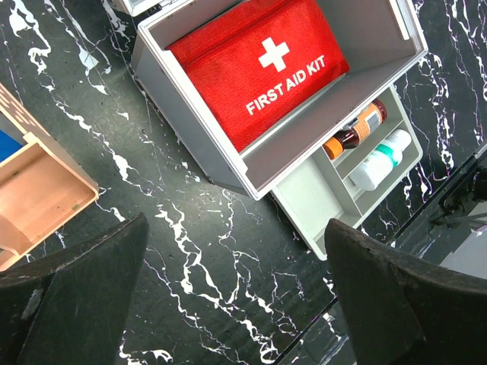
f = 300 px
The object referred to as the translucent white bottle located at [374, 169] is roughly 10.7 cm long.
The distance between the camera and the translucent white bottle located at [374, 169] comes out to 40.2 cm.
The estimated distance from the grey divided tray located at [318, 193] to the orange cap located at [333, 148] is 7.2 cm.
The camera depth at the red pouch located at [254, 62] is 32.6 cm.
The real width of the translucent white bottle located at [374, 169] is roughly 3.7 cm.
